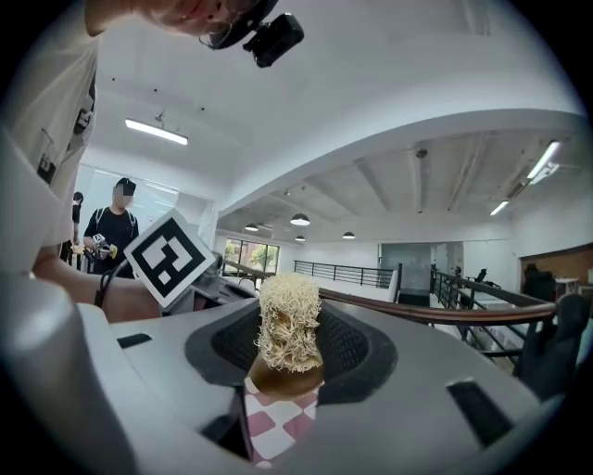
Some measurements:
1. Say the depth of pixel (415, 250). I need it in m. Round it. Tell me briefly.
Estimated at 4.9 metres.
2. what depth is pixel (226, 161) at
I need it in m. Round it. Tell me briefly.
About 3.4 metres.
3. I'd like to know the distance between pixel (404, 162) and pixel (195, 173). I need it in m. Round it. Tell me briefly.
Just about 5.2 metres.
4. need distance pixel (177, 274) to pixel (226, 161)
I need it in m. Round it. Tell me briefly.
Just about 4.2 metres.
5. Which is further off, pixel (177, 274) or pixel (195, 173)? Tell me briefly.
Looks like pixel (195, 173).
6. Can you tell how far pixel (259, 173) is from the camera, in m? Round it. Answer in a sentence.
That's 2.1 metres.
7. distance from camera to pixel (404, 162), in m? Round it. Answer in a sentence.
It's about 2.8 metres away.
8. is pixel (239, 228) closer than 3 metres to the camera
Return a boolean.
False
